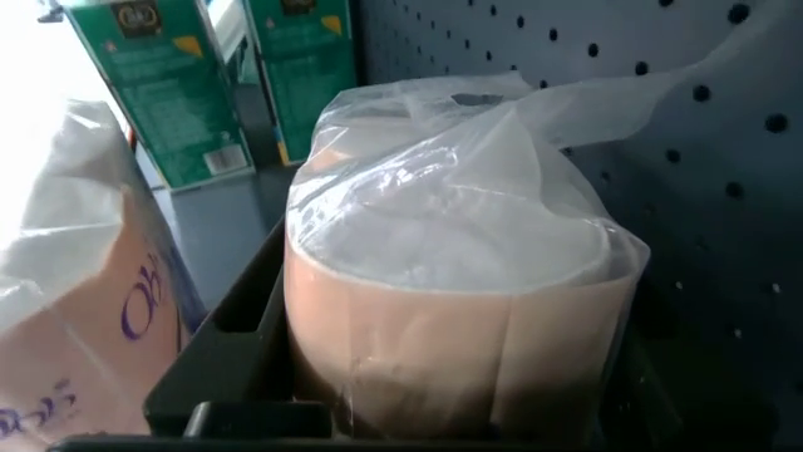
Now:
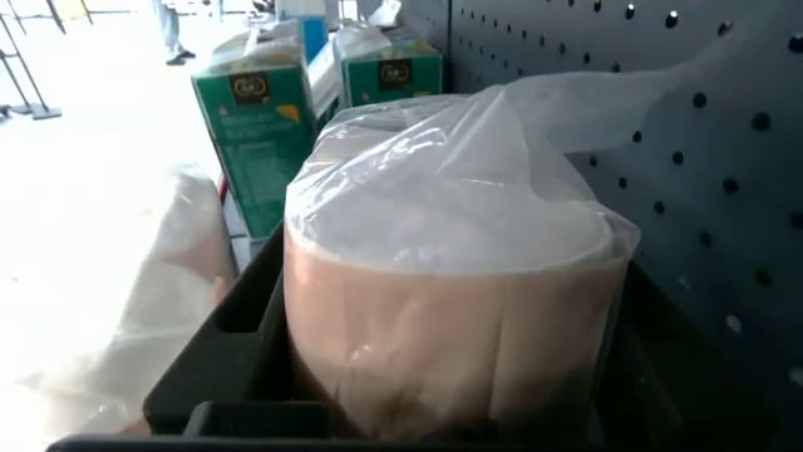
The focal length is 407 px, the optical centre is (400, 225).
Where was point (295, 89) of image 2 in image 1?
[190, 18]
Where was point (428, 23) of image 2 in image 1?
out of view
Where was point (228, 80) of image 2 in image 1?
[111, 10]
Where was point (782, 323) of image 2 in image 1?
[641, 165]
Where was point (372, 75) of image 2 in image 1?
[273, 0]
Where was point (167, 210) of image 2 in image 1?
[54, 131]
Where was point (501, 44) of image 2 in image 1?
out of view
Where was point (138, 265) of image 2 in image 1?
[28, 182]
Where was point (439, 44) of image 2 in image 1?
out of view
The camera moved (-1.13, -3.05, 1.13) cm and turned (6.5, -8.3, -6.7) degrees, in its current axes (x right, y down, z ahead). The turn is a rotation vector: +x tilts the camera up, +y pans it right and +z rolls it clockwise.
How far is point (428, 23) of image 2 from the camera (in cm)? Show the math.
In image 1: out of view, so can't triangulate
Estimated depth ≈ 51.9 cm
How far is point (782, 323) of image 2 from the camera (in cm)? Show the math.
In image 1: (641, 165)
Lens distortion: small
Corrected for the turn = (641, 165) rotated by (-6.5, 8.3, 6.7) degrees = (730, 243)
Disparity in y = 243 - 323 = -80 px
Pixels from centre = 243 - 225 = 18 px
Depth = (focal length · move down - pixels from centre · move ahead) / disparity = (407 · (-3.05) - 18 · 1.13) / (-80) = (-1241.35 - 20.34) / (-80) = -1261.69 / (-80) = 15.8 cm
